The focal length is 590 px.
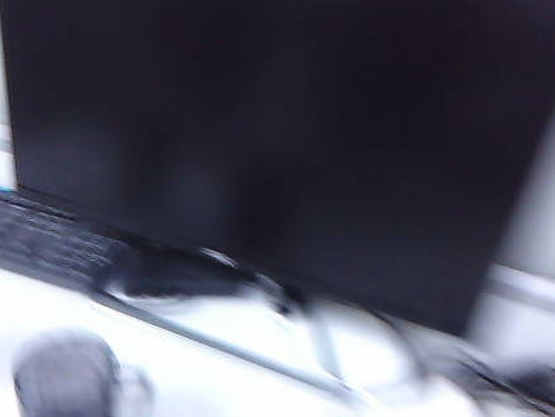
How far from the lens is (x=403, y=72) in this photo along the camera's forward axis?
0.46 metres

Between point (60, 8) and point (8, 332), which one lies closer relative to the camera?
point (60, 8)

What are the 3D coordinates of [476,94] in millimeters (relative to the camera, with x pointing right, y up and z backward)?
(148, 84, -444)

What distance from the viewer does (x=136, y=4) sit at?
1.670 feet

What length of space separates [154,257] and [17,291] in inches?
6.22

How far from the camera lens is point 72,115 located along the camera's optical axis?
595 mm

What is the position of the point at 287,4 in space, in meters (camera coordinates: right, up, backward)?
(0.008, 0.161, -0.462)

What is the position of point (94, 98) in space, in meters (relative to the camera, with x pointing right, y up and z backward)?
(-0.181, 0.109, -0.575)

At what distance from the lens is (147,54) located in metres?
0.53

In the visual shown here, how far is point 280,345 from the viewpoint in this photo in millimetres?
649

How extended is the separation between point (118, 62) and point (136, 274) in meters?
0.25

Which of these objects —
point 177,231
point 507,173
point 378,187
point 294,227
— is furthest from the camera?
point 177,231

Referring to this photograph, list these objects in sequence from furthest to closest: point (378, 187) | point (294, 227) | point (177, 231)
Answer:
1. point (177, 231)
2. point (294, 227)
3. point (378, 187)

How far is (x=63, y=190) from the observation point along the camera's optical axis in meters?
0.65

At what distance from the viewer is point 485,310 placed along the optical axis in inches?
21.02

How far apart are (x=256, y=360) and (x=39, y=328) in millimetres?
233

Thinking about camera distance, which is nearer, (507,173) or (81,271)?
(507,173)

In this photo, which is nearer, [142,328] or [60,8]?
[60,8]

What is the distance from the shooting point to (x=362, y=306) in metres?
0.58

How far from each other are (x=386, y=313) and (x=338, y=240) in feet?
0.29

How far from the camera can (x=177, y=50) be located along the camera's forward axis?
1.694 feet

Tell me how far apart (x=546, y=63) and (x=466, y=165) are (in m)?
0.09

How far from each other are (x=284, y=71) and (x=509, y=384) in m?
0.43
